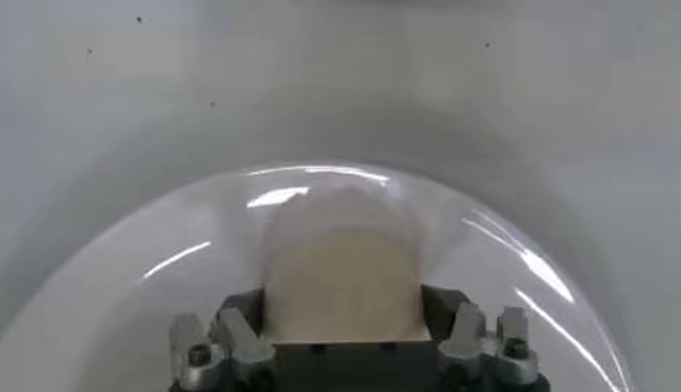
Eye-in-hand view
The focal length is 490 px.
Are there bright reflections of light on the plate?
Yes, bright streaks of light reflect off its glossy surface.
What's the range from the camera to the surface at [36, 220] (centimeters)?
About 24.0 centimetres
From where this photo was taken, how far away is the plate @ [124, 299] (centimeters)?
About 22.6 centimetres
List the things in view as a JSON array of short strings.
["shiny round plate", "beige rounded object between the gripper's jaws", "robot gripper", "pale grey surface", "small dark specks"]
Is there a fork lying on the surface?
No, there's no fork.
